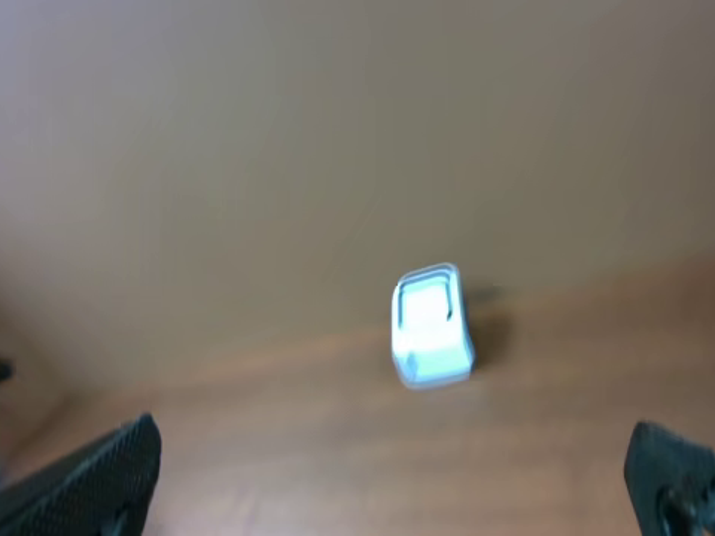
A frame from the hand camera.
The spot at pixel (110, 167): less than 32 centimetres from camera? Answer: no
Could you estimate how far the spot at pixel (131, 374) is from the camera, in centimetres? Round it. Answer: It's 98 centimetres away.
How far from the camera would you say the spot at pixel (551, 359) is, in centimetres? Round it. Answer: It's 53 centimetres away.
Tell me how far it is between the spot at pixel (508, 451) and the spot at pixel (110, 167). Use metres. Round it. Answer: Somewhere around 0.67 metres.
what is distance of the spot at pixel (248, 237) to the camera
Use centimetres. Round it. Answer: Approximately 74 centimetres.
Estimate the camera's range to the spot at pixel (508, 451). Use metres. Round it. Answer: Around 0.45 metres.
